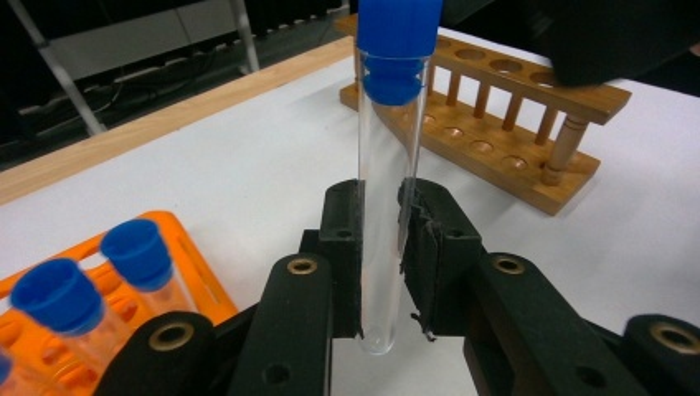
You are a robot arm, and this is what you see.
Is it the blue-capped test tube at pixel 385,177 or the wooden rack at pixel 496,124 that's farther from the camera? Farther: the wooden rack
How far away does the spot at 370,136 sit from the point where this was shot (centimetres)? Approximately 6.8 cm.
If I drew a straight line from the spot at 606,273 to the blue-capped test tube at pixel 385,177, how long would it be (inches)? Roughly 8.8 in in a straight line.
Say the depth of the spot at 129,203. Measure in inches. 11.5 in.
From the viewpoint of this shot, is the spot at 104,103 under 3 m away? Yes.
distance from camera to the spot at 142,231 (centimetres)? Roughly 10.7 cm.
